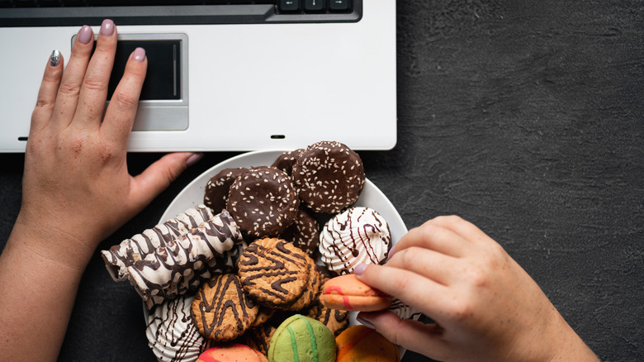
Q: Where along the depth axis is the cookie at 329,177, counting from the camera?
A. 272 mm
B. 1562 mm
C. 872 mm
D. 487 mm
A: D.
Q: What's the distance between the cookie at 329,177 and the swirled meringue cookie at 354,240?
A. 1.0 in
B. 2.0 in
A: B.
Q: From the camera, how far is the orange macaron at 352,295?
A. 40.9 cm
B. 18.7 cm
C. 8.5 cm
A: A.
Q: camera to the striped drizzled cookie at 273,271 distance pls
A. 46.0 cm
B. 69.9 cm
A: A.
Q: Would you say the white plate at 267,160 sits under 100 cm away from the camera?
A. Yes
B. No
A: A.
